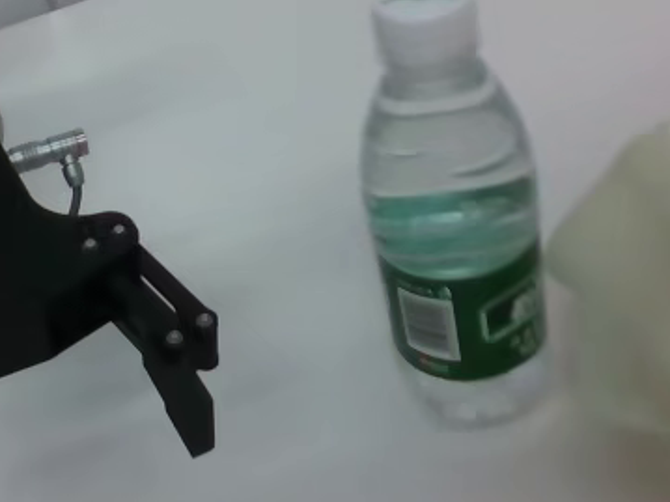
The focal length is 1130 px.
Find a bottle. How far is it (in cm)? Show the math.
Location: (445, 159)
Edge pixels: (367, 216), (534, 182)
Size in the image = sqrt((534 - 367)^2 + (216 - 182)^2) = 170 px
Physical size ≈ 5.6 cm
Depth = focal length * physical size / size in the image = 1130 * 5.6 / 170 = 37.2 cm
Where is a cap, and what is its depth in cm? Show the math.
Location: (428, 27)
Edge pixels: (376, 28), (475, 8)
Size in the image = sqrt((475 - 376)^2 + (28 - 8)^2) = 101 px
Physical size ≈ 3.0 cm
Depth = focal length * physical size / size in the image = 1130 * 3.0 / 101 = 33.6 cm
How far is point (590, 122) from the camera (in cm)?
56.2
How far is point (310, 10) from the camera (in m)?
0.71
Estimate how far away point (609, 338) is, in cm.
40.7
